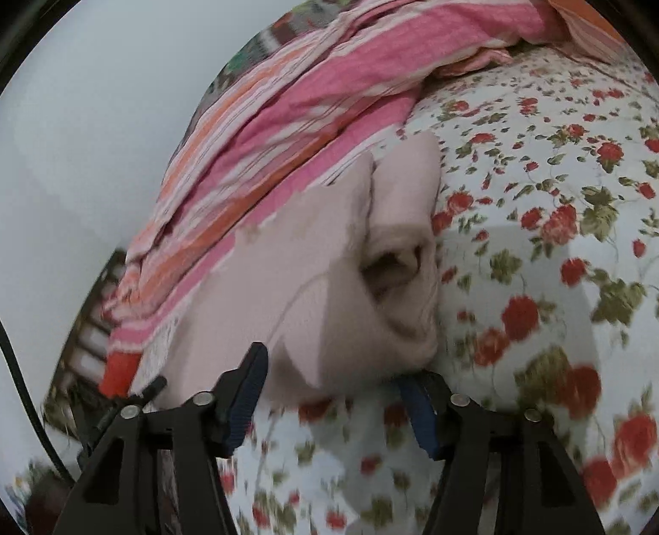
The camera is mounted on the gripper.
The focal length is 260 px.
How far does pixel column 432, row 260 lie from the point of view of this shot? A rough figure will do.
0.12 m
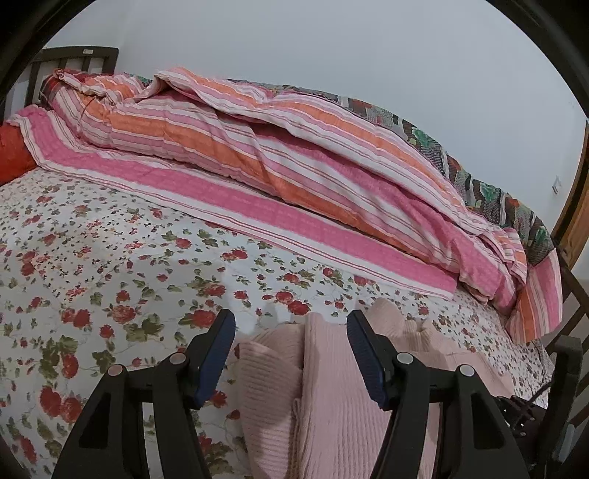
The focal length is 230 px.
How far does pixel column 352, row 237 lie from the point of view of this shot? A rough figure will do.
0.39 m
